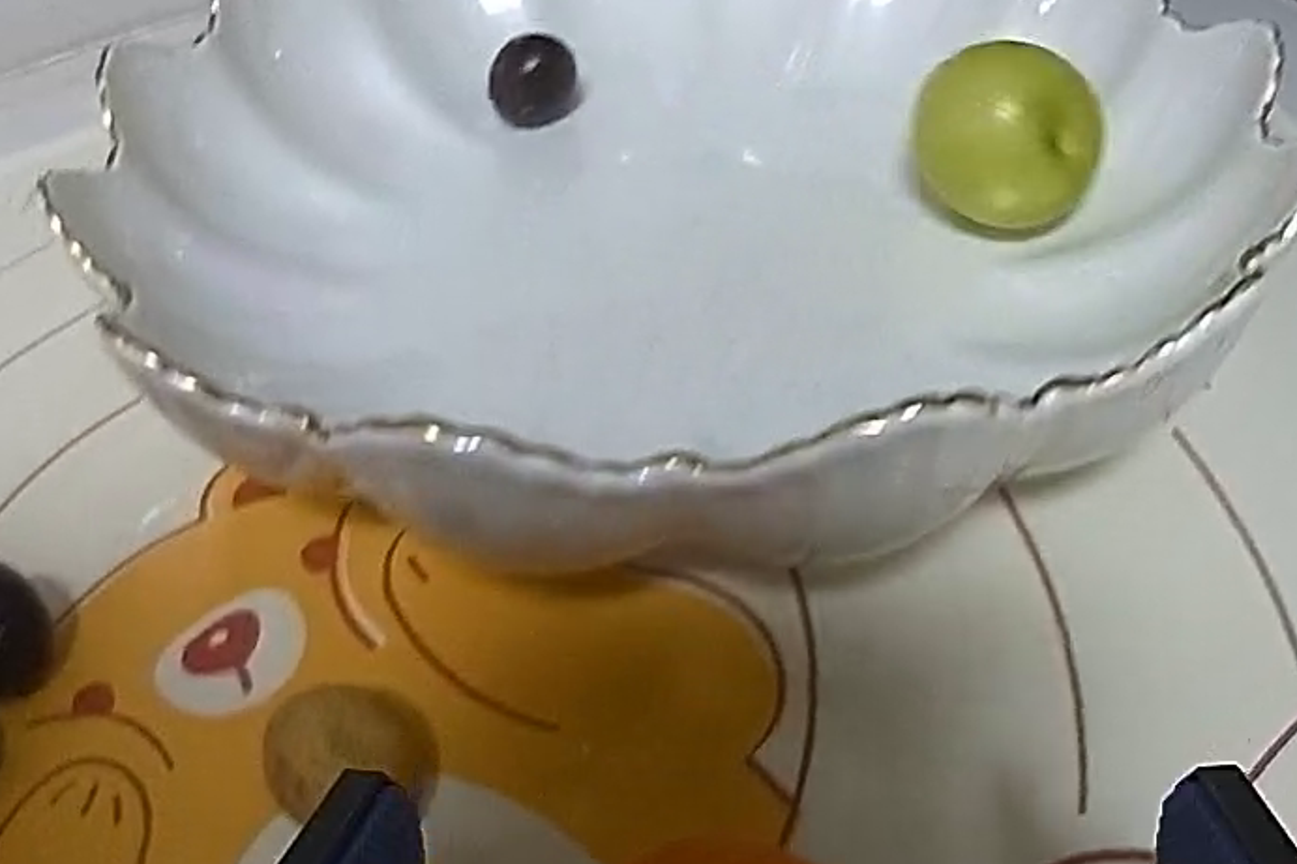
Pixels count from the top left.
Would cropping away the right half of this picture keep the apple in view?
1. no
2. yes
1
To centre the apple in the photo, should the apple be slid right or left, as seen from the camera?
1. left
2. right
1
